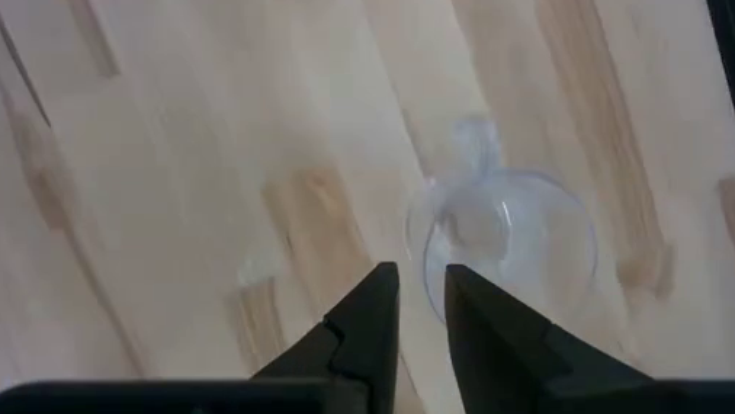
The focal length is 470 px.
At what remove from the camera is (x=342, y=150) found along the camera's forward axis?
0.258 metres

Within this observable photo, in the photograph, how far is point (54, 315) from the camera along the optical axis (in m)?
0.258

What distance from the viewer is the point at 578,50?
261 millimetres

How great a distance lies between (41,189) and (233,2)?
141 mm

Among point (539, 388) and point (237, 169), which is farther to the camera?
point (237, 169)

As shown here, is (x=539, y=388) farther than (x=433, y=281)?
No

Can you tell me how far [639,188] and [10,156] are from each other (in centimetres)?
34.8

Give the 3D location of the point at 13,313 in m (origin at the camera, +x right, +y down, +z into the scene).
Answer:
(-0.190, 0.057, 0.257)

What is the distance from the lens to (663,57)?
10.41 inches

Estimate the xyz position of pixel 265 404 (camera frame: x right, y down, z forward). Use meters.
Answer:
(-0.008, 0.015, 0.035)

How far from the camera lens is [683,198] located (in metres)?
0.275

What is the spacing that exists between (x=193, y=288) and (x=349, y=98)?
135mm

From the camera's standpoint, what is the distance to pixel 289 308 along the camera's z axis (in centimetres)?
26.7

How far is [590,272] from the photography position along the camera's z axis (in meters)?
0.276

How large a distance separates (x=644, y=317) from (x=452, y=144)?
16.1 cm

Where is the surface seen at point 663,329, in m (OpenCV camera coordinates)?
(0.183, 0.075, 0.284)

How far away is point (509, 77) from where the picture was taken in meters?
0.260

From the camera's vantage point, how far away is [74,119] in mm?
247

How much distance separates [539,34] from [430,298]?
0.161m

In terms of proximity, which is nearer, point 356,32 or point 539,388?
point 539,388

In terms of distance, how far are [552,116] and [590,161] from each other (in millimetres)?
35
